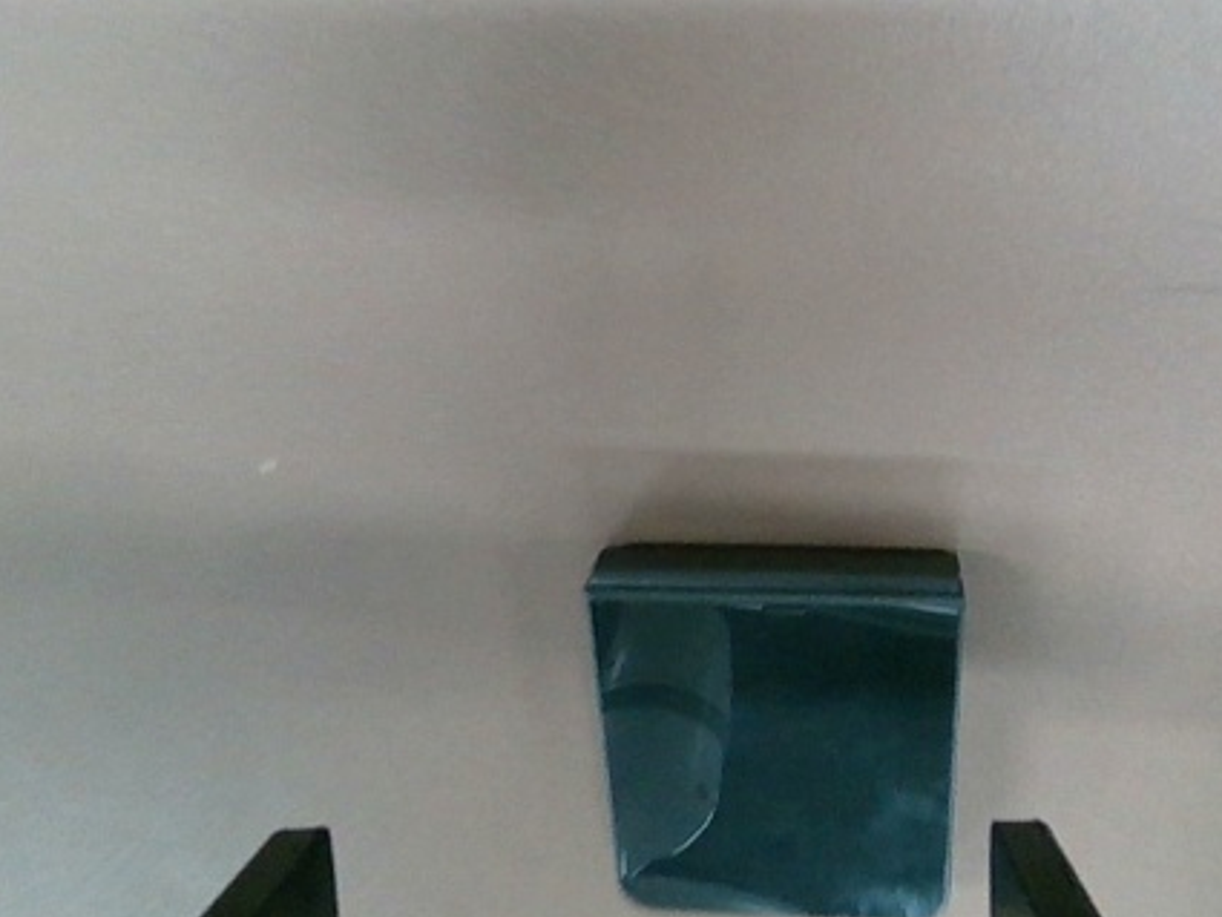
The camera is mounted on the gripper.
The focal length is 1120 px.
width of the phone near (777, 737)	3 in
